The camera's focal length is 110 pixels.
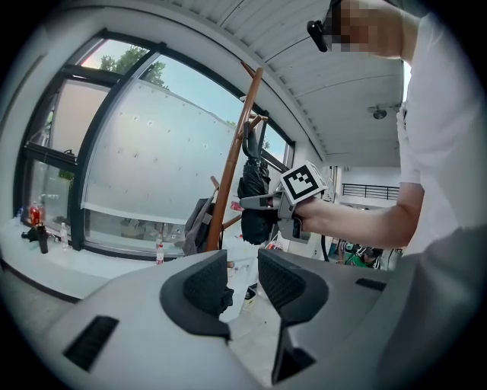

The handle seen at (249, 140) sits 31.3 centimeters from the camera.
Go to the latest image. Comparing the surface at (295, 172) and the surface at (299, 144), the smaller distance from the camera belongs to the surface at (295, 172).
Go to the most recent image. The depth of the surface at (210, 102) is 108.7 centimeters.
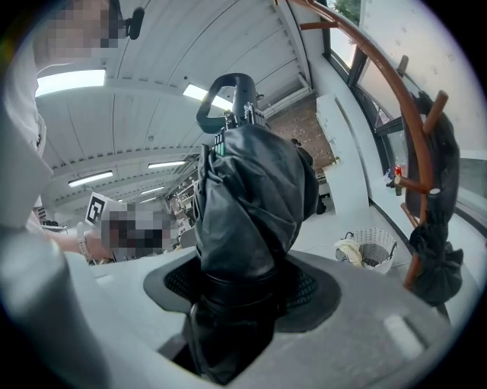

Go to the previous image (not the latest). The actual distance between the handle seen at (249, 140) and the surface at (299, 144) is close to 223.4 centimeters.
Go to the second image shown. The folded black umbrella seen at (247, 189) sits 6.8 centimeters from the camera.
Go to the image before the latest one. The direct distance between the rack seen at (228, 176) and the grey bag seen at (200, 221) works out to 14.8 centimeters.
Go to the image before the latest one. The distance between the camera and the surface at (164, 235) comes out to 98.8 centimeters.
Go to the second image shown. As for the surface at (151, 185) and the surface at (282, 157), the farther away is the surface at (151, 185).
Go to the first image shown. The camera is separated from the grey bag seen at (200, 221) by 29.6 centimeters.
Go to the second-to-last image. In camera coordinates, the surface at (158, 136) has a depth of 82.7 centimeters.
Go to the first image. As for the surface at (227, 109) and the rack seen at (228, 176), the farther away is the surface at (227, 109).
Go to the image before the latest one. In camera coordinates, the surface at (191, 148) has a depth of 103.3 centimeters.
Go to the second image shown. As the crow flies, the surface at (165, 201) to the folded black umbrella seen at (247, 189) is 500.5 centimeters.
